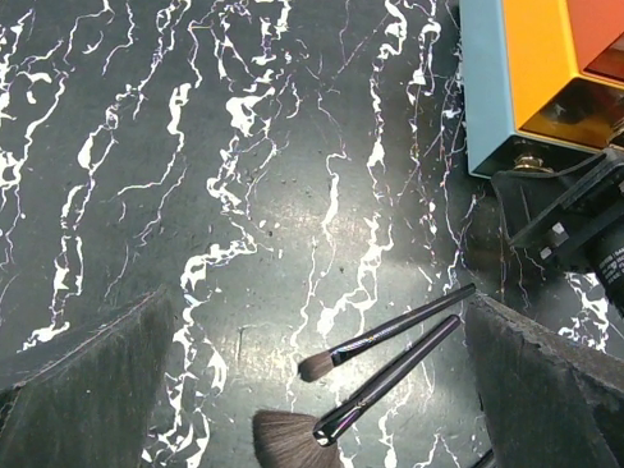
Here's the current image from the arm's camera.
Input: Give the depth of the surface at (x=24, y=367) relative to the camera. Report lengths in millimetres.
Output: 89 mm
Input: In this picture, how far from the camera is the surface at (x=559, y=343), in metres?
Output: 0.101 m
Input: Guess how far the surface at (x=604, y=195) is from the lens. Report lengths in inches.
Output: 13.4 in
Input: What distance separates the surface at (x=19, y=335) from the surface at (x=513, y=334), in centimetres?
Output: 32.8 cm
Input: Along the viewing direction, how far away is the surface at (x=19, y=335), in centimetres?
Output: 33.1 cm
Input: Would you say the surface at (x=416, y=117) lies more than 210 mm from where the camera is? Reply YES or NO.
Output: YES
